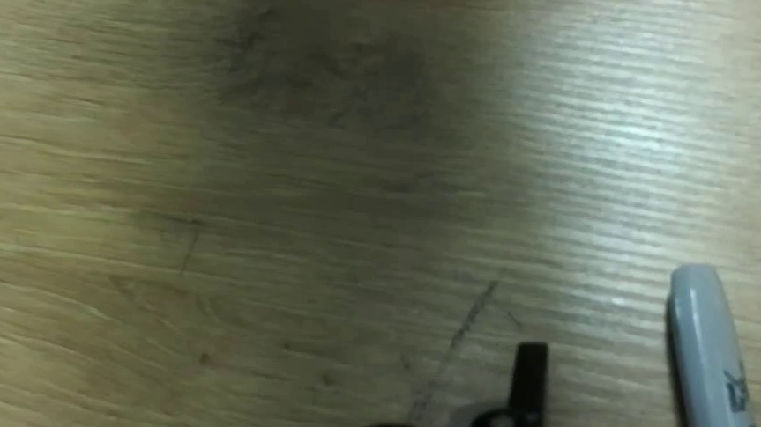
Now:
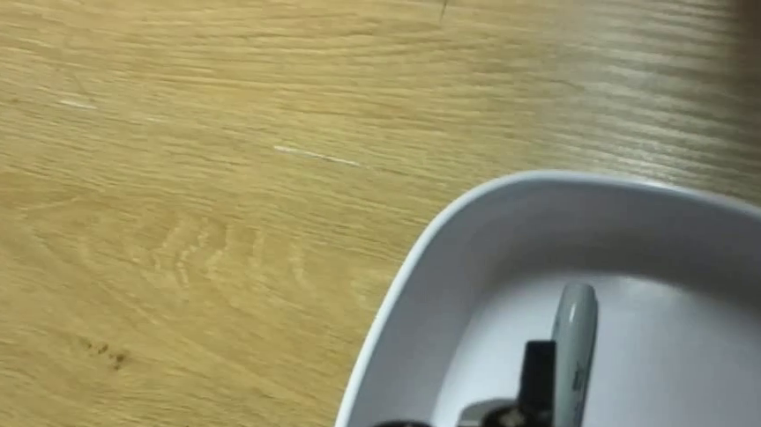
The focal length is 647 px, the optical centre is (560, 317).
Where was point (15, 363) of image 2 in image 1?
out of view
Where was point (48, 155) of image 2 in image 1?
out of view
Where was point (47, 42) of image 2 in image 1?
out of view
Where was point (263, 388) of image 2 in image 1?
out of view
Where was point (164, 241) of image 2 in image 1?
out of view
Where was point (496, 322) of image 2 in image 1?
out of view
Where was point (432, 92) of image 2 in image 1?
out of view
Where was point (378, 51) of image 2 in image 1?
out of view
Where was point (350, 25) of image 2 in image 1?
out of view
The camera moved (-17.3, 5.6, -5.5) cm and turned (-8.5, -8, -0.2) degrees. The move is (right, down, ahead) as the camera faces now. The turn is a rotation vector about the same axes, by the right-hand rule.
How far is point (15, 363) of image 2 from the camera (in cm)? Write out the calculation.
Same point in image 1: out of view, so can't triangulate
Depth ≈ 30.8 cm
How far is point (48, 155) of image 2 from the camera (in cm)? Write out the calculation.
Same point in image 1: out of view, so can't triangulate
Depth ≈ 31.7 cm
